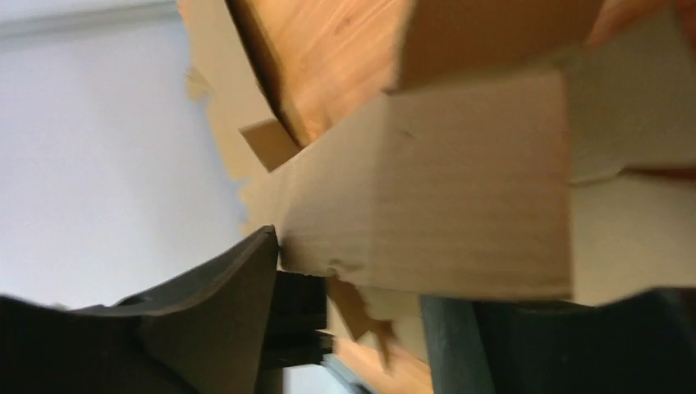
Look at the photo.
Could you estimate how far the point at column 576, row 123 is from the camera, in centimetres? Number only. 14.2
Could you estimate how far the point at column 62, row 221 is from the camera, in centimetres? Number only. 59.1
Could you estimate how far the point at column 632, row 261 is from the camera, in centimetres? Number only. 14.5
